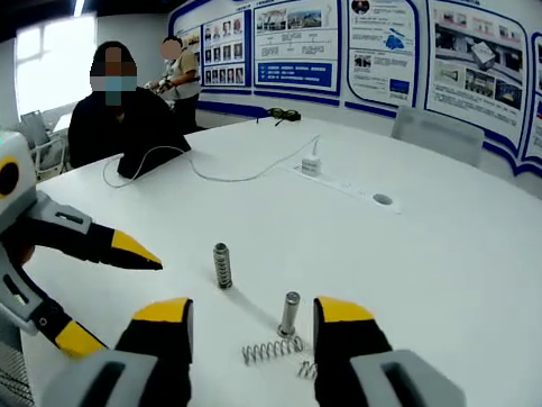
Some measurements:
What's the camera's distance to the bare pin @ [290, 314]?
17.7 cm

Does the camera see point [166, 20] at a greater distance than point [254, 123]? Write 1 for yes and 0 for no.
1

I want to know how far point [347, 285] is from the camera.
25.4 cm

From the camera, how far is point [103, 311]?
19.0 cm

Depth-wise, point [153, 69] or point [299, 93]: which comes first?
point [299, 93]

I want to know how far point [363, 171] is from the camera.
55.0 cm

